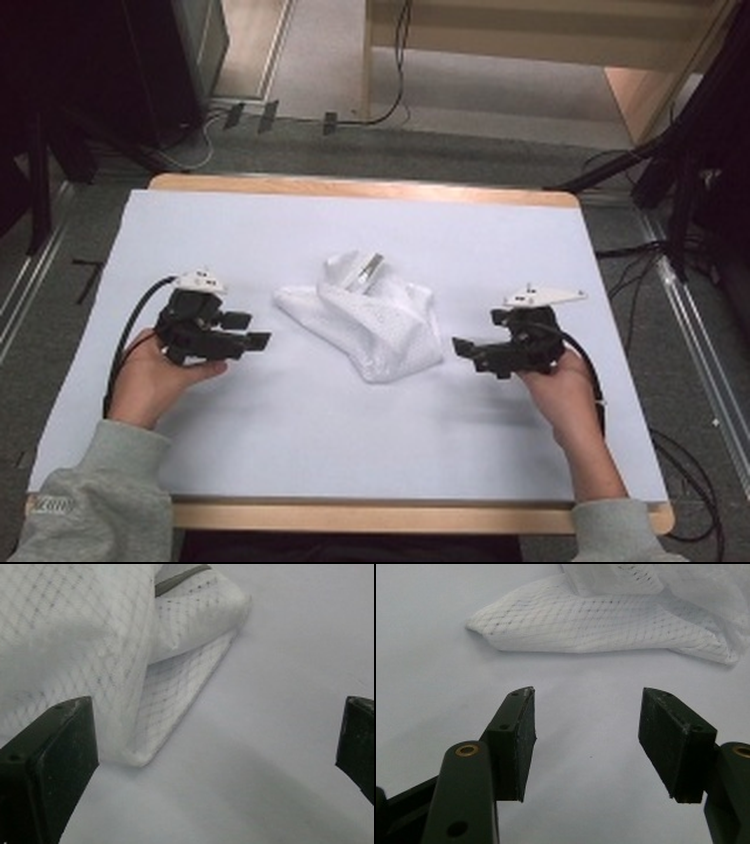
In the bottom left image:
[request] For the bag at pixel (91, 639) and pixel (187, 577), whose distance to the camera is larger?
[reply] pixel (187, 577)
[request] Give me the range from the camera to pixel (150, 644). (in cm)
[reply] about 15.2 cm
[request] How distant is the bag at pixel (91, 639) from pixel (143, 575)? (in cm)
[reply] about 4.4 cm
